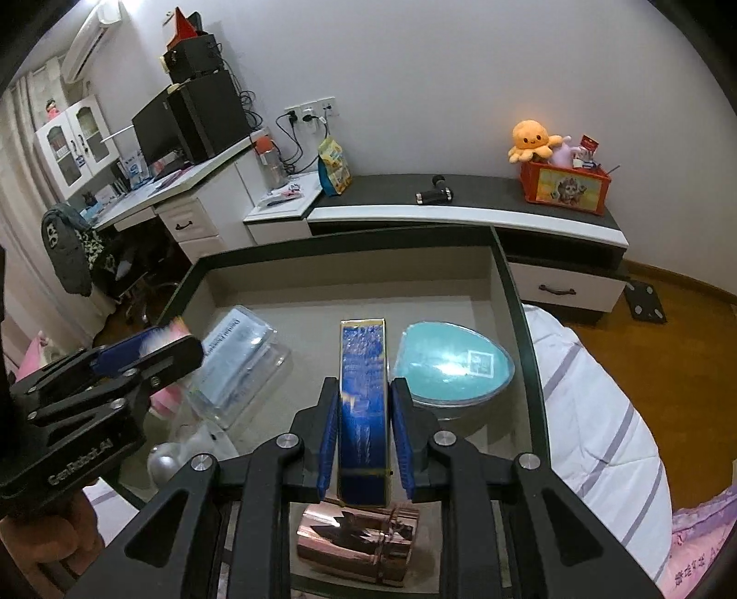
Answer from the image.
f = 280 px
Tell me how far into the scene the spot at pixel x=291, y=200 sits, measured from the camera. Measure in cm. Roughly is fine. Roughly 104 centimetres.
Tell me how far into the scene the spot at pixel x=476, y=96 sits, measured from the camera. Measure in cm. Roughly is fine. Roughly 74 centimetres.
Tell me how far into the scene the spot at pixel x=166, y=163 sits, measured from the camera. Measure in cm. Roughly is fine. Roughly 123 centimetres.
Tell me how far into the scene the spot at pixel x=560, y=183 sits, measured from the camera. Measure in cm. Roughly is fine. Roughly 71 centimetres.
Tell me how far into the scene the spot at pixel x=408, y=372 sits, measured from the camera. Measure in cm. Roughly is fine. Roughly 15 centimetres.
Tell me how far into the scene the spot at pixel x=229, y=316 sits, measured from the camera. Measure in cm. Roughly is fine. Roughly 21 centimetres.
